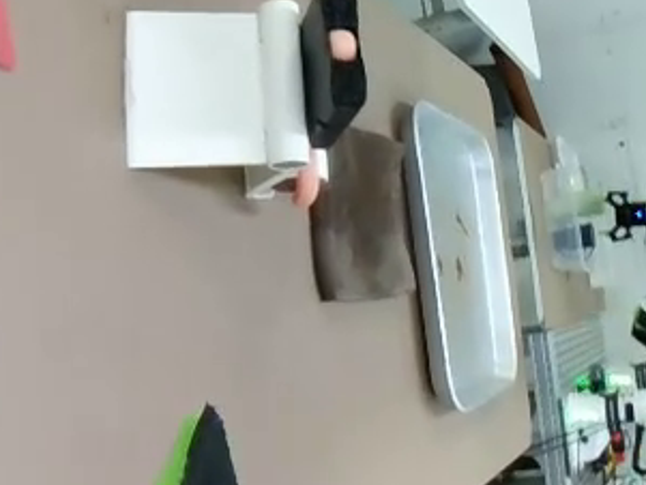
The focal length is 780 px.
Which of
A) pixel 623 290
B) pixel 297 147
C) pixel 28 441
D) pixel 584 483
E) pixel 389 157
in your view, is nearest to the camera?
pixel 28 441

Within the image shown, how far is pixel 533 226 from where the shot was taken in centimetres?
214.2

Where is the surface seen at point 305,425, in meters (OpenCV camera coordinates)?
(-0.015, 0.144, 0.602)

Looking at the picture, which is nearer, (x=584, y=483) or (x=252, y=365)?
(x=252, y=365)

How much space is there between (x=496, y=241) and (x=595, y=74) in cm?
304.5

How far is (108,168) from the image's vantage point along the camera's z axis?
44.7 centimetres

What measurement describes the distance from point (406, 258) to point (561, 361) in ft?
5.07

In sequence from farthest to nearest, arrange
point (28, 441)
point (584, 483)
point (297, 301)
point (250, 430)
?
point (584, 483) → point (297, 301) → point (250, 430) → point (28, 441)

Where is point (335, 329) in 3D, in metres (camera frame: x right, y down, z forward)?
(0.011, 0.075, 0.669)

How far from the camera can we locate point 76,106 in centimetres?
42.8

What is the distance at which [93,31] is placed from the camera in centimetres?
44.6

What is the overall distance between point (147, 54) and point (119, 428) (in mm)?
226

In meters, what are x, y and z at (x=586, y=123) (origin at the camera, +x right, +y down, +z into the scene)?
(1.346, -0.597, 3.790)

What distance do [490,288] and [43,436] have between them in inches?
30.83

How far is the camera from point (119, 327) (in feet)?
1.44

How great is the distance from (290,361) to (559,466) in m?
1.68

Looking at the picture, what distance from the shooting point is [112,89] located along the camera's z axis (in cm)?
45.6

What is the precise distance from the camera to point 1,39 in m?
0.38

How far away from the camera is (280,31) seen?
0.48 meters

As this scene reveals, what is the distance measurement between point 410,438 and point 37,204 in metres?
0.50

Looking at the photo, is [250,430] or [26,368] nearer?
[26,368]

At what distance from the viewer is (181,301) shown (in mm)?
490

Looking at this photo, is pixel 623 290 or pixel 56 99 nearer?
pixel 56 99
